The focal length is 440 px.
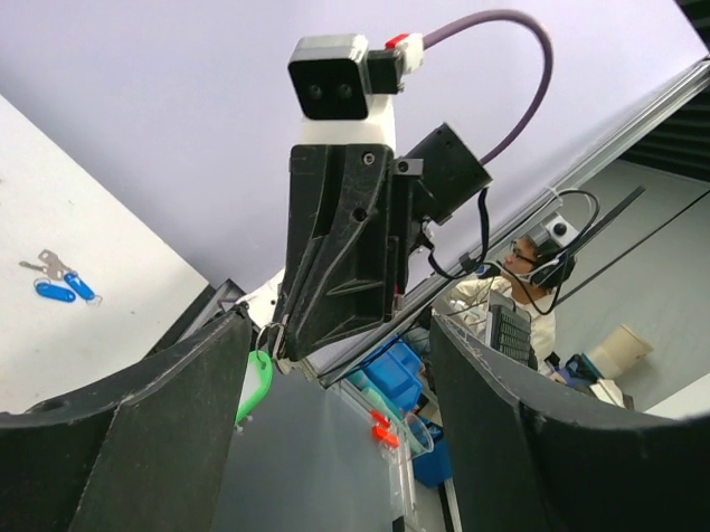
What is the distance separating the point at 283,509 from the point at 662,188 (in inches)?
167.11

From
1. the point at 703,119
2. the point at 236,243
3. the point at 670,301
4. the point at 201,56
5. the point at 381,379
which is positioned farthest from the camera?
the point at 703,119

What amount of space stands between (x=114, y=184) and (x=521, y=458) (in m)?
0.951

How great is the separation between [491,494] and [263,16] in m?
0.842

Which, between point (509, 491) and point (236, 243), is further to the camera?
point (236, 243)

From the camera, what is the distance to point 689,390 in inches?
85.36

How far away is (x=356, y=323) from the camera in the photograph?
0.237 metres

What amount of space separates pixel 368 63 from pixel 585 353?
10.214 feet

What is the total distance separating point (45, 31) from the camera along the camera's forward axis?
77.1 cm

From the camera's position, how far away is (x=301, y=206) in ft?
0.765

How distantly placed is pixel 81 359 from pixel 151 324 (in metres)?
0.138

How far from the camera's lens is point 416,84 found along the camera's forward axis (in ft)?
2.559

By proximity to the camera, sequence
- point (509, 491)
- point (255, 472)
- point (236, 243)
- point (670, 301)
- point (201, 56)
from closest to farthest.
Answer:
point (509, 491), point (255, 472), point (201, 56), point (236, 243), point (670, 301)

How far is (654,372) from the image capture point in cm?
261.0

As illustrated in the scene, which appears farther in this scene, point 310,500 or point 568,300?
point 568,300

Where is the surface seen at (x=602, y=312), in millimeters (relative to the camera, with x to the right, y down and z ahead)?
(1828, 343, 3237)

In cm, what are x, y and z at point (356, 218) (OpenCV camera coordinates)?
(0.1, -2.4, 22.8)

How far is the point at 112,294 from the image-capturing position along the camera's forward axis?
636 mm

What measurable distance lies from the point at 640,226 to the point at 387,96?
13.260 ft

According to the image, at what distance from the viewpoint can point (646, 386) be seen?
2.581 m

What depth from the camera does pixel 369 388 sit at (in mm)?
1101

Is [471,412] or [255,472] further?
[255,472]

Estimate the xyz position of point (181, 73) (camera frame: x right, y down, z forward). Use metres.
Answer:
(-0.312, -0.347, 0.787)
